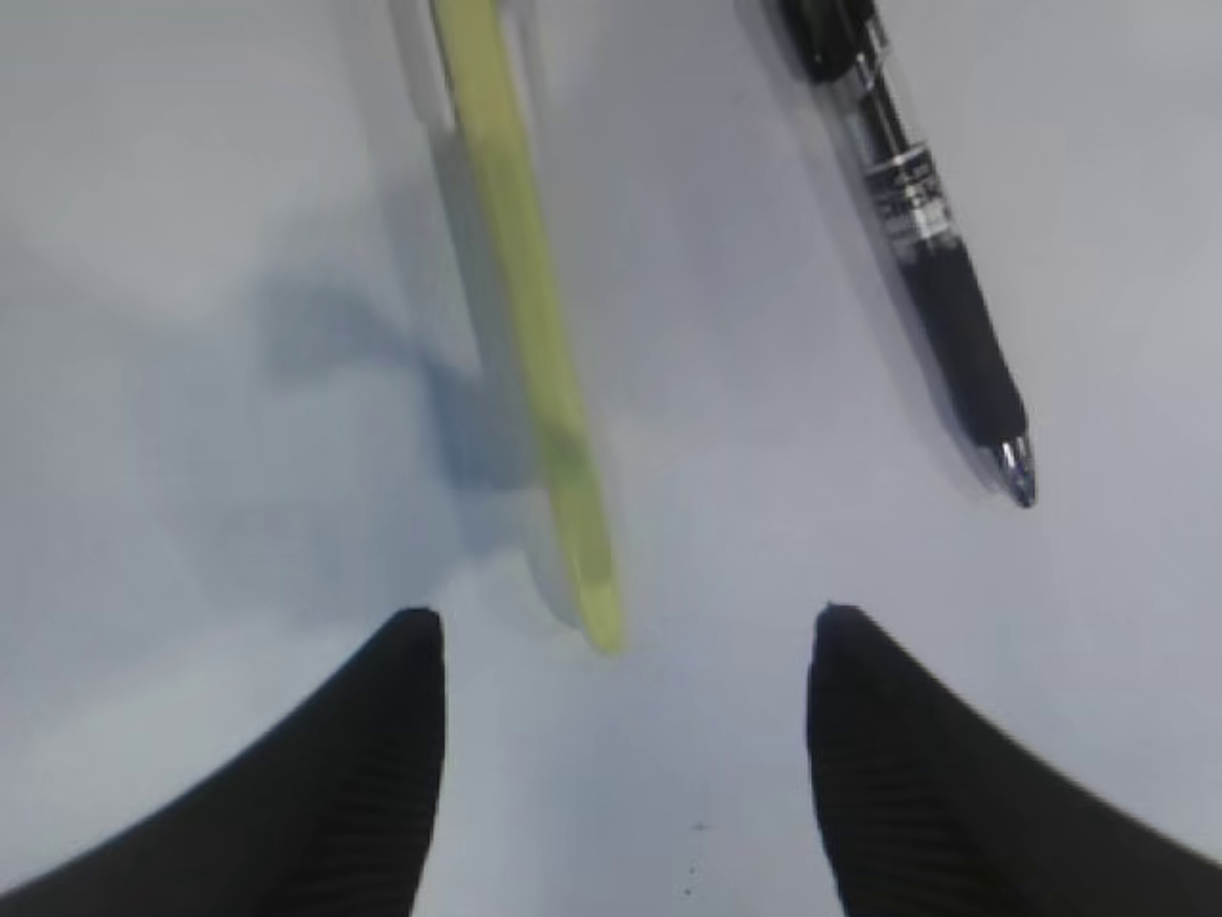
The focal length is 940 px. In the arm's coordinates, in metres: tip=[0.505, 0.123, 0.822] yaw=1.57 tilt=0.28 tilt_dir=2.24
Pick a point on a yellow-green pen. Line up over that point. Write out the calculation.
Yellow-green pen: at (566, 478)
Going straight down, the gripper lands at: (571, 562)
Error right in the picture ≈ 0.000 m
Error up in the picture ≈ 0.014 m
Picture right, in the arm's axes = (cos(yaw), sin(yaw)) = (cos(1.57), sin(1.57)) = (0.001, 1.000)
Picture up, in the arm's axes = (-sin(yaw), cos(yaw)) = (-1.000, 0.001)
Move = error right * picture right + error up * picture up = 0.000 * (0.001, 1.000) + 0.014 * (-1.000, 0.001) = (-0.014, 0.000) m
New position = tip + move = (0.505, 0.123) + (-0.014, 0.000) = (0.491, 0.123) m
Distance to move = sqrt((-0.014)^2 + 0.000^2) = 0.014 m
Lined up before moving (within 0.02 m)? 0.014 < 0.02, so yes
